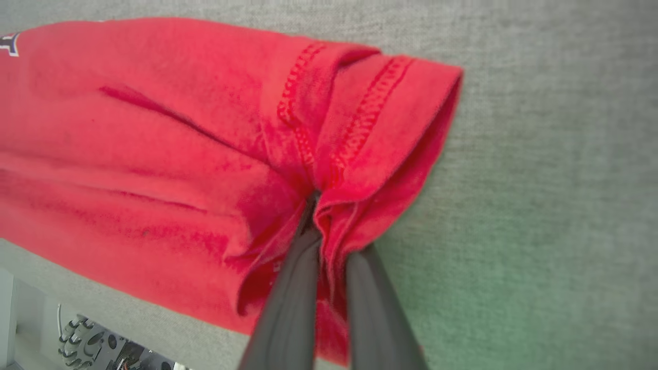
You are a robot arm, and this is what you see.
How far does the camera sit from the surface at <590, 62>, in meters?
0.07 meters
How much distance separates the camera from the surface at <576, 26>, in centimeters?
7 centimeters
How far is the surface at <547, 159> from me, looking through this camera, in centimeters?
7 centimeters
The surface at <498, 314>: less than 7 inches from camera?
yes
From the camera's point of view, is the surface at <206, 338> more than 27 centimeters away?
no
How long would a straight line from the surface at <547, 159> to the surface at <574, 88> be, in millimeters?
22 millimeters
